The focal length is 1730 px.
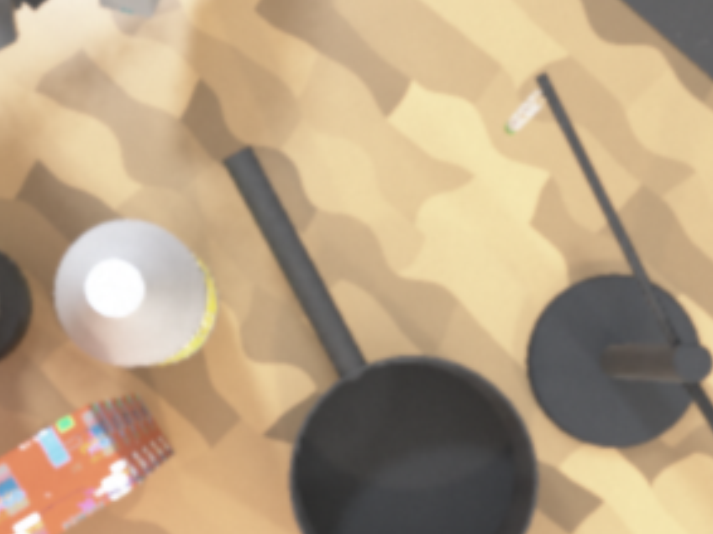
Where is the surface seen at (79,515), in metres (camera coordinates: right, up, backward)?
(-0.154, -0.138, -0.954)

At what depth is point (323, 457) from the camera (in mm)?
1261

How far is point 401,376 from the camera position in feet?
4.151

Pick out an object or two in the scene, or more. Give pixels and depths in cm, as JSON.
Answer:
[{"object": "pot", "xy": [396, 449], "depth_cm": 126.3}, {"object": "bottle", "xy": [134, 295], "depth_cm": 95.6}]

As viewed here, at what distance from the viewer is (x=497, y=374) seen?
127.2 centimetres

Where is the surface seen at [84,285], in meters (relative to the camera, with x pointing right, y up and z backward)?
(-0.156, -0.011, -0.990)

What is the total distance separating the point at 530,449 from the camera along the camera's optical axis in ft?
3.856

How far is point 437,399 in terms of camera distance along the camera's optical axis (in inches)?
49.82

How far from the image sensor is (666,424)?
126.0 centimetres

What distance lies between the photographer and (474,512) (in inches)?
49.69

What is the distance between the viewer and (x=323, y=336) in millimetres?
1171
